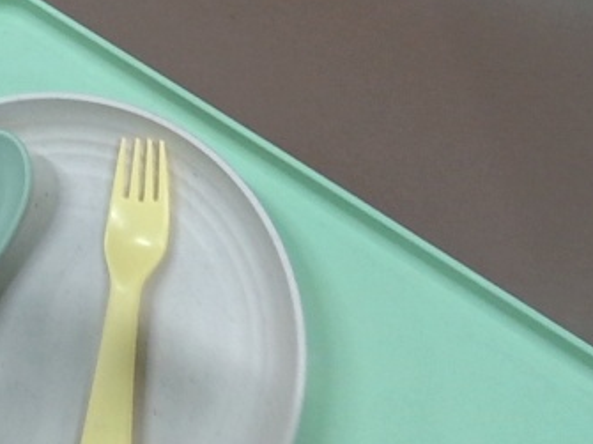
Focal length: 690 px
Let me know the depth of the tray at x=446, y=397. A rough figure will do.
~11 inches

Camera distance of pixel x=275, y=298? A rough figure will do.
~10 inches

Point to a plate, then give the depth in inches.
x=216, y=306, 10 inches

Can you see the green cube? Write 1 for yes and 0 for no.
0

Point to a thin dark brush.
No thin dark brush in view

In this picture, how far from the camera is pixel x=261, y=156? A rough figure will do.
~11 inches

